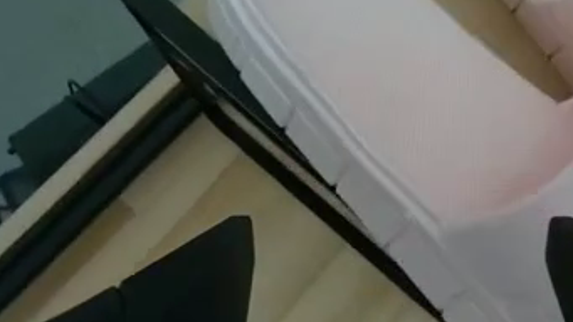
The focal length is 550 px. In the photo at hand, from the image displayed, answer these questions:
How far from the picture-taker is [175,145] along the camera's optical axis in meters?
0.372

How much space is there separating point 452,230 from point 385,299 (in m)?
0.211

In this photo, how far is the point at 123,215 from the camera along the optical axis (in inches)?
14.38

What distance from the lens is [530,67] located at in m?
0.209

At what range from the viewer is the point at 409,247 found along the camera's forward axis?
6.23 inches

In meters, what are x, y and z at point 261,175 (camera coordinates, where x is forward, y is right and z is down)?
(0.365, -0.015, 0.009)

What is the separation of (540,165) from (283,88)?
0.086m

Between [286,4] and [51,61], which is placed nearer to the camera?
[286,4]

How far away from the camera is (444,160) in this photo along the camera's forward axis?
0.550 ft

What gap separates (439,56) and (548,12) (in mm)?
45

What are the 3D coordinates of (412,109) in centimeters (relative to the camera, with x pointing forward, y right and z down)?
(17.6, 4.2, -1.7)

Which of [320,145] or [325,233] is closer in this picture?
[320,145]

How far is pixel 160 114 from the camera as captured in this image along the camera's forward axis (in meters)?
0.362

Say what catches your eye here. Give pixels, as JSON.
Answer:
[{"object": "black side bar", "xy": [252, 121]}]

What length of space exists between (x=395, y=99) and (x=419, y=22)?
0.035 meters

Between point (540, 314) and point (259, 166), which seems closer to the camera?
point (540, 314)

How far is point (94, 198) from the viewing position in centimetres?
36.0

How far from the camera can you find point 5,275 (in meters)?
0.354
